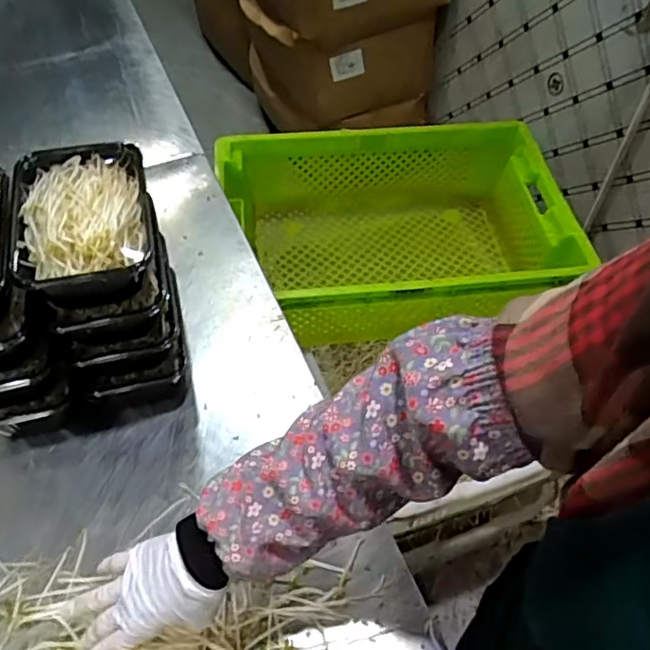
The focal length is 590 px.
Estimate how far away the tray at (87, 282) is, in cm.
57.8
